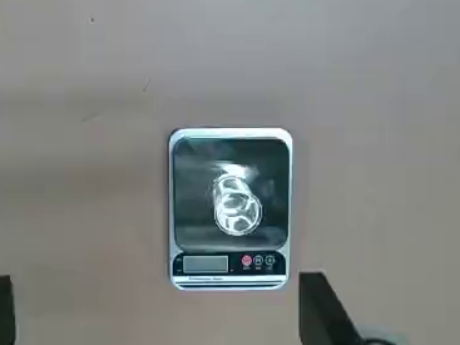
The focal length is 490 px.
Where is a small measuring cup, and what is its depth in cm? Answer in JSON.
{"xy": [233, 201], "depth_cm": 56.9}
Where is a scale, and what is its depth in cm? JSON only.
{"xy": [231, 266], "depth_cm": 59.1}
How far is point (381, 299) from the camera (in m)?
0.622
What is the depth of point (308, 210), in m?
0.604
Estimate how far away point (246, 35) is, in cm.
57.4
